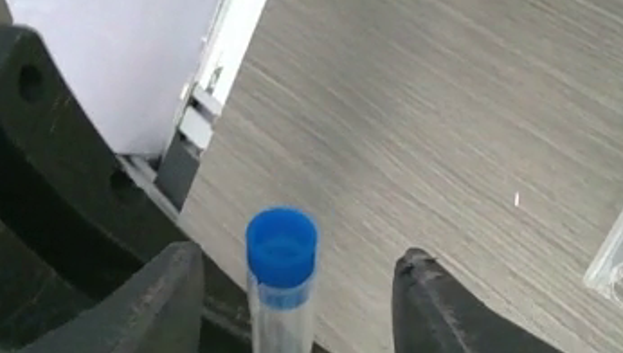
Find the distance between the spot at pixel <562, 42> and the camera. Give it in cm. Format: JSON Answer: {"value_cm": 37.8}
how far between the spot at pixel <562, 42> and the spot at pixel <330, 208>
Give it in cm. Format: JSON Answer: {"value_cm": 17.2}
how far away is the spot at pixel <251, 105> from the camera in this shot
Give it in cm. Format: JSON Answer: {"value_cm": 52.5}
how far away is the spot at pixel <238, 249> from the camera in this shot
Give it in cm. Format: JSON Answer: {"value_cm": 53.5}
